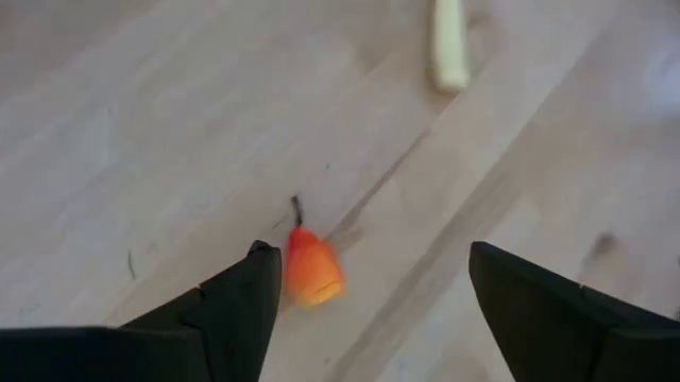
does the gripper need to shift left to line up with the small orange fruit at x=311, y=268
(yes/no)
yes
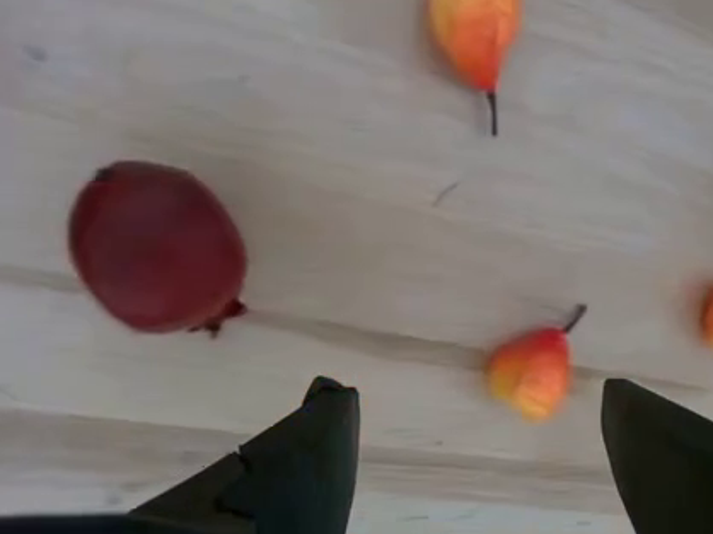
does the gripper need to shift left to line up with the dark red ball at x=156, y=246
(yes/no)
yes
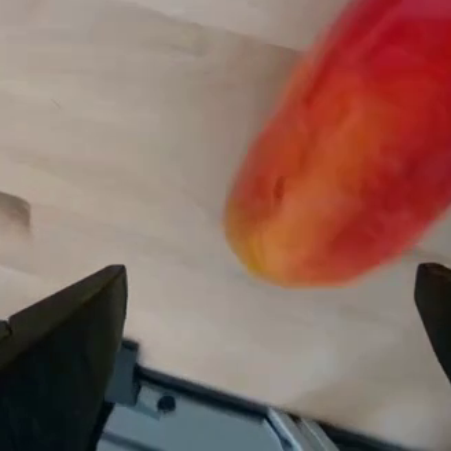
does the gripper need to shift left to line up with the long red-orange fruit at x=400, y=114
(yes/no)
no
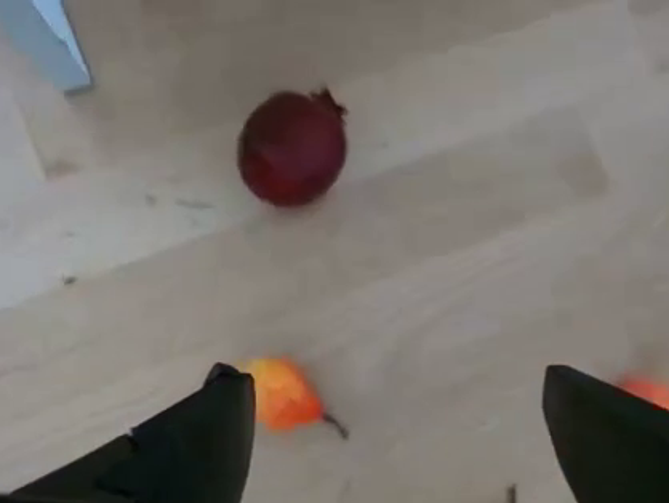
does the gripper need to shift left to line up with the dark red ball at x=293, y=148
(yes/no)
yes
